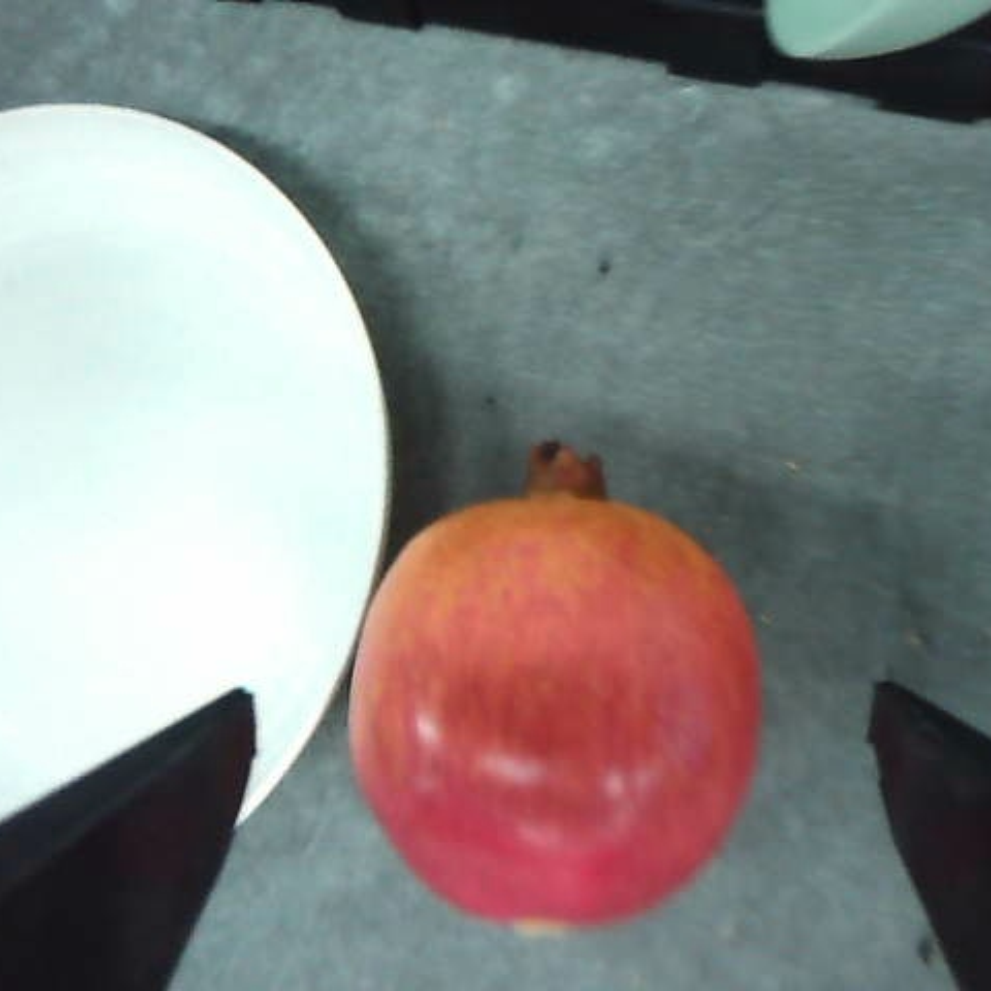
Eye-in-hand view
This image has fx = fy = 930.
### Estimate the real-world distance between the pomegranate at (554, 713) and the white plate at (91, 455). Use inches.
~6.6 in

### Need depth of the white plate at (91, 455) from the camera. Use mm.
Its depth is about 248 mm.

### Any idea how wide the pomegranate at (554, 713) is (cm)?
The pomegranate at (554, 713): about 7.3 cm.

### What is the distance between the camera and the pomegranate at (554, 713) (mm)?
Approximately 144 mm.

